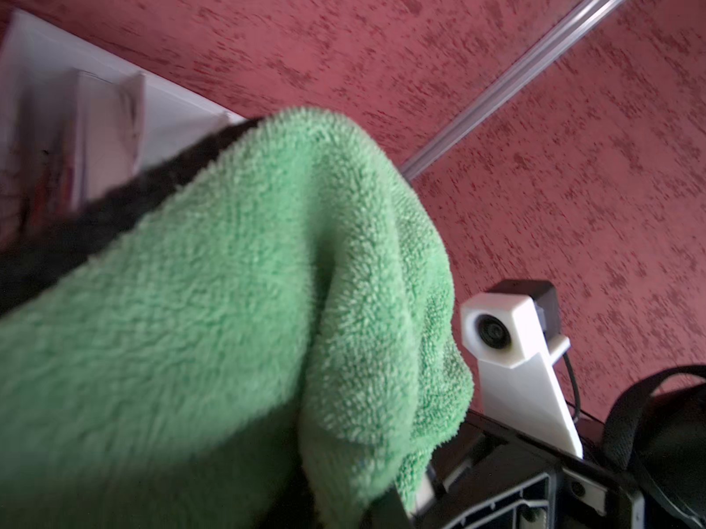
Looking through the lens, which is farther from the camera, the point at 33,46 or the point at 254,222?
the point at 33,46

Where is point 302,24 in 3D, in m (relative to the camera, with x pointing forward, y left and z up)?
(0.323, 0.056, 0.249)

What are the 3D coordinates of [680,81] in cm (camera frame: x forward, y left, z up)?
(50.2, -53.4, 28.0)

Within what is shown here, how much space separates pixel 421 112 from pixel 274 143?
2.012 feet

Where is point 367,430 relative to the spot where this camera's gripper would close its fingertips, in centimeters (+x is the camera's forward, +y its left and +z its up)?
(-2.8, -0.7, 1.5)

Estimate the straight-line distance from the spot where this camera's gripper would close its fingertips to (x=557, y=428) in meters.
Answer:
0.130

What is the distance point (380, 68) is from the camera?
0.439m

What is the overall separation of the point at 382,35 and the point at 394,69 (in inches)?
2.84

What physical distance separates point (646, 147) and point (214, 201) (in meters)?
0.741

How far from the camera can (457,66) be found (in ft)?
1.707

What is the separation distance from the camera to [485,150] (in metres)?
0.685

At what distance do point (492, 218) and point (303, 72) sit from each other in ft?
1.679

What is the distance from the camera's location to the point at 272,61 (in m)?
0.348

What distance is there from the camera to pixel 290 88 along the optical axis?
395mm

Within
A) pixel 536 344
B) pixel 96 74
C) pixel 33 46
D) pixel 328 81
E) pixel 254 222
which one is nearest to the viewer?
pixel 254 222

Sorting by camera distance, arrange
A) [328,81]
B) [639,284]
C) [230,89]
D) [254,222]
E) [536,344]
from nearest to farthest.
[254,222] < [536,344] < [230,89] < [328,81] < [639,284]

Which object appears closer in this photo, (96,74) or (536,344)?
(536,344)

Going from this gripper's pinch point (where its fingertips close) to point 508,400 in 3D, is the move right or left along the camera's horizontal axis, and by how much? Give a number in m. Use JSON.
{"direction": "right", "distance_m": 0.092}

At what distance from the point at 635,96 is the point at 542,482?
67.7 cm

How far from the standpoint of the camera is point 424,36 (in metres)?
0.423

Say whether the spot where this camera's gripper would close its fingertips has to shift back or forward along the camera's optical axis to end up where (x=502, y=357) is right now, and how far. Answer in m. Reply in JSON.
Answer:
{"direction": "forward", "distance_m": 0.063}

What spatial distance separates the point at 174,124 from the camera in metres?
0.316

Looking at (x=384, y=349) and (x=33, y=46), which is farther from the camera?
(x=33, y=46)

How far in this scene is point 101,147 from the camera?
0.235 m

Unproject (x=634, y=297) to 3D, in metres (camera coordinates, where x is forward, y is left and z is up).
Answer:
(0.567, -0.519, -0.057)

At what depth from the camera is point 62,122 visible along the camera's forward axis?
26.7cm

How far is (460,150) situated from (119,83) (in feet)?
2.163
